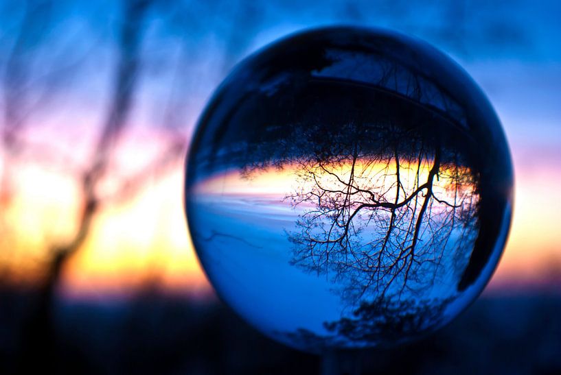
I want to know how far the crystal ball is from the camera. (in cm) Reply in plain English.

Depth: 17.3 cm.

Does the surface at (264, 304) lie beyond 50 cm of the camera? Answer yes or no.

no

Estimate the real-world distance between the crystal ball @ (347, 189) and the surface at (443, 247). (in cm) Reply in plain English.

Somewhere around 2.9 cm.

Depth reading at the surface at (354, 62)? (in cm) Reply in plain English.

Looks like 19.1 cm.

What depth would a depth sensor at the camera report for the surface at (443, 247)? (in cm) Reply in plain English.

It's about 18.2 cm away.

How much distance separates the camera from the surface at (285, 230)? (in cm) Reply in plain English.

Roughly 17.7 cm.

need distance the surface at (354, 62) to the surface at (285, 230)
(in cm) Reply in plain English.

It's about 4.7 cm.

